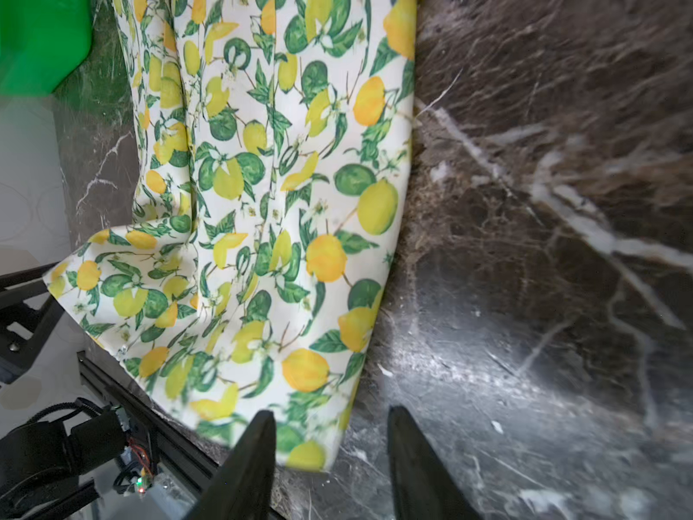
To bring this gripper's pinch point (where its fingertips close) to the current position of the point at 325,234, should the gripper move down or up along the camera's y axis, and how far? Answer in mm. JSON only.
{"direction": "up", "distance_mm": 62}

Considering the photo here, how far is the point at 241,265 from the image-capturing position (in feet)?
0.704

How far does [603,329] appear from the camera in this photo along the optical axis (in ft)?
0.374

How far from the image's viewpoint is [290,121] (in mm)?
172

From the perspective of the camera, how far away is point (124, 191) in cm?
36.4

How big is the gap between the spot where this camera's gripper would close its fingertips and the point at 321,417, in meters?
0.055

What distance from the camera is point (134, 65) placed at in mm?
260

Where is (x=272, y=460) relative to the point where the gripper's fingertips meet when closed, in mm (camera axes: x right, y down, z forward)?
(-19, 8, -5)

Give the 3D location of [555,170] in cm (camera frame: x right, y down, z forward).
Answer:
(8.0, -3.2, 11.7)

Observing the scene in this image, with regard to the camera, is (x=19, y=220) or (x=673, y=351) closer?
(x=673, y=351)

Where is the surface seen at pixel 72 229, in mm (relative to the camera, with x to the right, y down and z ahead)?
(-533, -54, 534)

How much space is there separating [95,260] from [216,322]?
115 mm

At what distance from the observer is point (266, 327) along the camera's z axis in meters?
0.165

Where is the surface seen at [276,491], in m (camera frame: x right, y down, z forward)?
(-0.060, 0.181, 0.241)

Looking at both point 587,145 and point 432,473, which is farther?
point 587,145

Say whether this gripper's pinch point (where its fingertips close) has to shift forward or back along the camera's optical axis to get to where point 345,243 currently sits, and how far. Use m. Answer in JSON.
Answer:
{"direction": "forward", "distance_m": 0.046}

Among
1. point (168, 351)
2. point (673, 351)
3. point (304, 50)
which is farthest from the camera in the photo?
point (168, 351)

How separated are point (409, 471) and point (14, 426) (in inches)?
33.39

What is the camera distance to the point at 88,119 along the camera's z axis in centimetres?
42.0

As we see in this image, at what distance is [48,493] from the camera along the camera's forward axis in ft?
1.101

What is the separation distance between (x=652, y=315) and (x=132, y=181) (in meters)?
0.454

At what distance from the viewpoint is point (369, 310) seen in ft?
0.470

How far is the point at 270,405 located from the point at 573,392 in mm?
135

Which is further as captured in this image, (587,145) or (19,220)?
(19,220)

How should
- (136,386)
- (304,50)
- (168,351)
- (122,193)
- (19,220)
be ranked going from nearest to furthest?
(304,50)
(168,351)
(122,193)
(136,386)
(19,220)

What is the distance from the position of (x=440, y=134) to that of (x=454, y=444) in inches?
5.63

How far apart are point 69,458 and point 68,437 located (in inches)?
1.13
